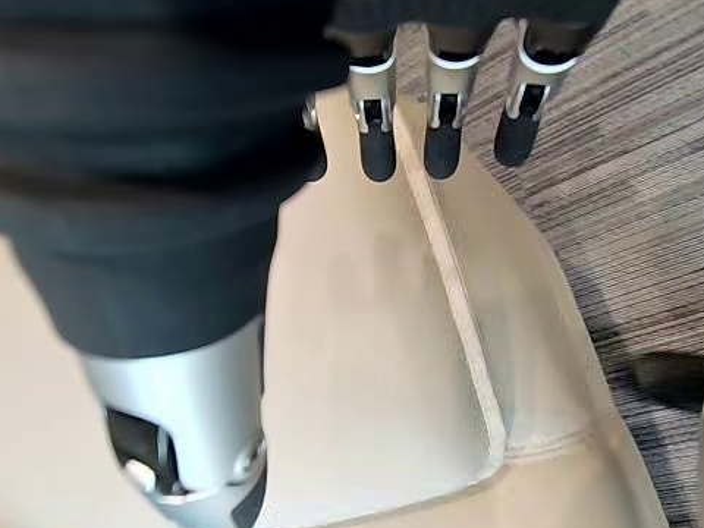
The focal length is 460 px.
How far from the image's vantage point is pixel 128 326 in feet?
0.189

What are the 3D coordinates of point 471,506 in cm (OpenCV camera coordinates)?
(6.3, 12.8, 24.3)

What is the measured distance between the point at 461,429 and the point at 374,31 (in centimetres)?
18.7

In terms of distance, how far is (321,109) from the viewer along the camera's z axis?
0.225m

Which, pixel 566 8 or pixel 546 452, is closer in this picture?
pixel 566 8

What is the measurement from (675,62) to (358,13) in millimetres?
675

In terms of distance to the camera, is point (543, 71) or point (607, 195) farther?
point (607, 195)

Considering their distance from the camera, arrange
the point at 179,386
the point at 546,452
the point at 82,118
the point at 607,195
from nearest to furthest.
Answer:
the point at 82,118 → the point at 179,386 → the point at 546,452 → the point at 607,195

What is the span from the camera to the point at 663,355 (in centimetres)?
52.4

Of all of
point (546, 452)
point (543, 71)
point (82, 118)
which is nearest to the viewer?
point (82, 118)

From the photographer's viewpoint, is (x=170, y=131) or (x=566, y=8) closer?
(x=170, y=131)

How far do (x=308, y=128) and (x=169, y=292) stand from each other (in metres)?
0.029

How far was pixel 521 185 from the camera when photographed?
0.638m

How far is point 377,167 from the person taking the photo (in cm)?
17.4

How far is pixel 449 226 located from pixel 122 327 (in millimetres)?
194

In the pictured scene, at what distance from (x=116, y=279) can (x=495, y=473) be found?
0.238m

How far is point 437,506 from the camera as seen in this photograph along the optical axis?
24.8cm

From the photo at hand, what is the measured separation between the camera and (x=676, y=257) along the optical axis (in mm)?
536

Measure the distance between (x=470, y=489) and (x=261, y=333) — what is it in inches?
8.52

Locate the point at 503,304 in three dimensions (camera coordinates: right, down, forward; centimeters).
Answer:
(8.3, 2.2, 25.2)

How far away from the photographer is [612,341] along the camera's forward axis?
21.73 inches

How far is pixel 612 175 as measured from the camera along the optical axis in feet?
1.916

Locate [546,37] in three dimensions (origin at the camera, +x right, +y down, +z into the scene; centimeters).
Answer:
(4.9, -5.6, 11.6)
